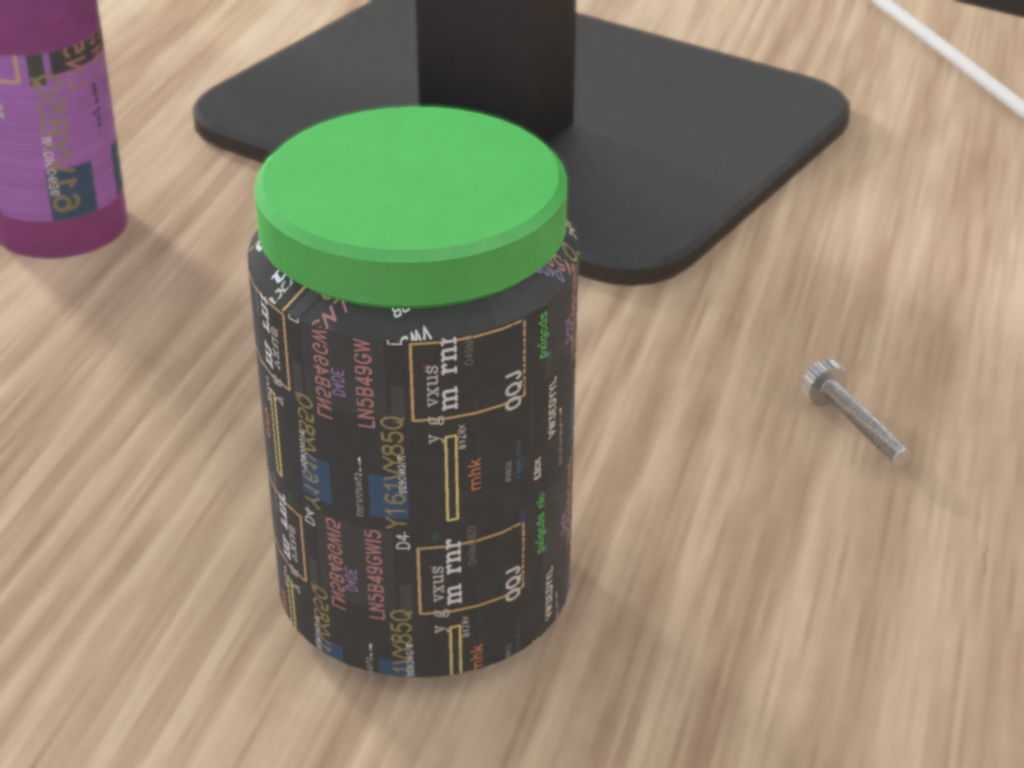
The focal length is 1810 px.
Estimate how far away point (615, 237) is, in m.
0.623
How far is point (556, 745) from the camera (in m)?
0.444
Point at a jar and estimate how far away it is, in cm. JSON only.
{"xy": [417, 385], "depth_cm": 40.3}
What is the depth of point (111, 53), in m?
0.766
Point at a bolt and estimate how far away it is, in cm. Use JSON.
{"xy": [832, 390], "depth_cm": 55.1}
